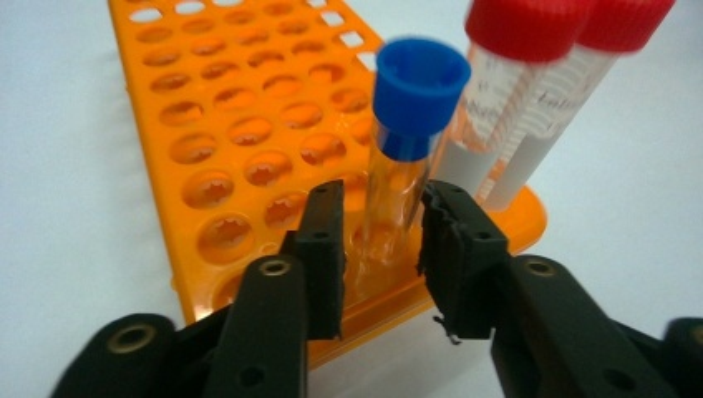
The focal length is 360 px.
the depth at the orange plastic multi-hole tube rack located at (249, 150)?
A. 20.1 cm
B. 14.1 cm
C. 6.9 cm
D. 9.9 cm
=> B.
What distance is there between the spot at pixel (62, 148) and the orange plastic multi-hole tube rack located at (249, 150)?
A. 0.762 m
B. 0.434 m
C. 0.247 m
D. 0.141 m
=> D.
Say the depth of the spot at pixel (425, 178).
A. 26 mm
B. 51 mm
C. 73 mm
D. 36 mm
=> C.
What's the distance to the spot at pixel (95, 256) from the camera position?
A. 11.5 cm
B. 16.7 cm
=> B.
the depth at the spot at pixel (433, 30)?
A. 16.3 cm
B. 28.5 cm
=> B.
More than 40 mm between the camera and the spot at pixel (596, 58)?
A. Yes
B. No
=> A.
